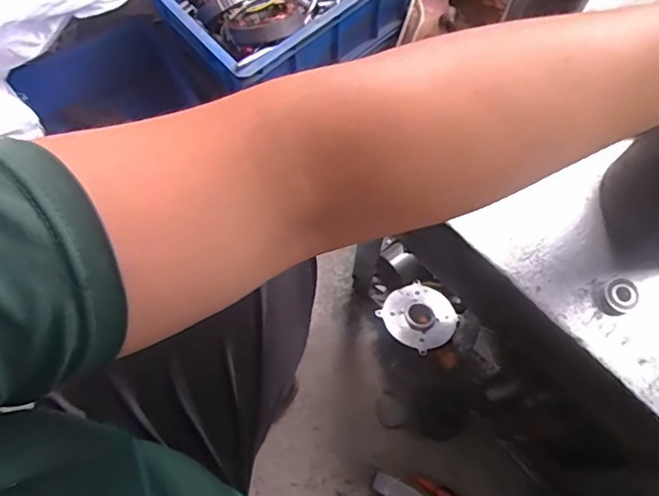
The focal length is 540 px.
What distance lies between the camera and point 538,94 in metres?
0.24

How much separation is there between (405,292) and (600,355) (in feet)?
1.49

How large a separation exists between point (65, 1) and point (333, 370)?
69.8 centimetres

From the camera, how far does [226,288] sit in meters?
0.26

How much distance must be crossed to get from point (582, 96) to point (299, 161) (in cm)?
13.5

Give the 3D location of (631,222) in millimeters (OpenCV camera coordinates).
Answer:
(292, -24, 523)

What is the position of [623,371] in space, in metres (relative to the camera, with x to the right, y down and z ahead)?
(0.270, 0.113, 0.498)

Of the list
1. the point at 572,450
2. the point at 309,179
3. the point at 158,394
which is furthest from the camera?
the point at 572,450

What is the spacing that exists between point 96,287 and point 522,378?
0.80 m

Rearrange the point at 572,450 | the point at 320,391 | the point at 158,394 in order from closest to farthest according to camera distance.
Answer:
1. the point at 158,394
2. the point at 572,450
3. the point at 320,391

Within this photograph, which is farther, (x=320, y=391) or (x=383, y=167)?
(x=320, y=391)

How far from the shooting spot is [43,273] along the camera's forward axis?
0.660 ft

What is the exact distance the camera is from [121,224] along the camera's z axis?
217 millimetres

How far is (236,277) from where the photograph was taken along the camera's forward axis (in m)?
0.25

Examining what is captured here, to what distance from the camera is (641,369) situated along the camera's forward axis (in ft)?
1.64

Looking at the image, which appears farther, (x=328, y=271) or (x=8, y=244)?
(x=328, y=271)

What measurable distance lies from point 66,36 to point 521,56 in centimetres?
101.2

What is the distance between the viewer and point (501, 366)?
879 millimetres

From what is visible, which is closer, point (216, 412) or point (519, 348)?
point (216, 412)

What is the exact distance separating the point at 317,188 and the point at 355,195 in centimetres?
1.8

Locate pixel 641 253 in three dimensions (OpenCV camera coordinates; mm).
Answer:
(300, 5, 521)

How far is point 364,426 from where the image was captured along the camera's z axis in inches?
35.45

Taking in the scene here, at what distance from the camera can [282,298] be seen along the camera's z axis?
20.06 inches
